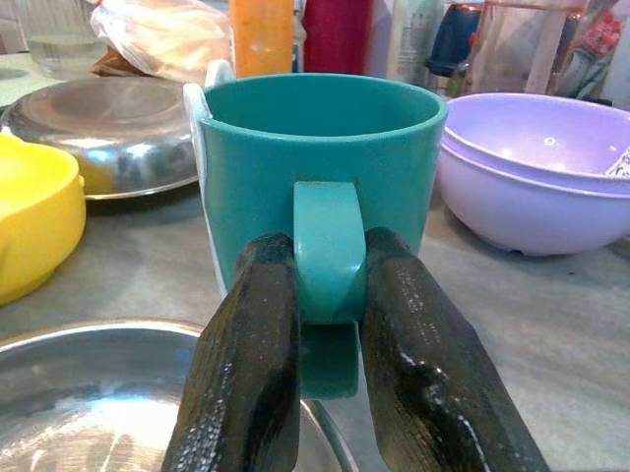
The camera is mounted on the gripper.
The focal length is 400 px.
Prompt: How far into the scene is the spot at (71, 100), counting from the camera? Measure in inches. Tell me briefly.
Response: The range from the camera to the spot at (71, 100) is 12.1 inches.

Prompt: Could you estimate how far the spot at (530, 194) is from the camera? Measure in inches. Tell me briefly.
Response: The distance from the camera to the spot at (530, 194) is 8.2 inches.

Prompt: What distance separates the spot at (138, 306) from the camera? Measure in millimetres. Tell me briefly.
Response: The camera sees the spot at (138, 306) at a depth of 205 millimetres.

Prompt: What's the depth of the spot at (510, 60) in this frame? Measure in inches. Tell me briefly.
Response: The depth of the spot at (510, 60) is 13.0 inches.

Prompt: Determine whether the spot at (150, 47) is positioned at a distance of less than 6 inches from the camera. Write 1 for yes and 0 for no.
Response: 0

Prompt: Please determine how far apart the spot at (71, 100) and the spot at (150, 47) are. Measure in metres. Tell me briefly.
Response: Measured in 3D, the distance from the spot at (71, 100) to the spot at (150, 47) is 0.086 metres.

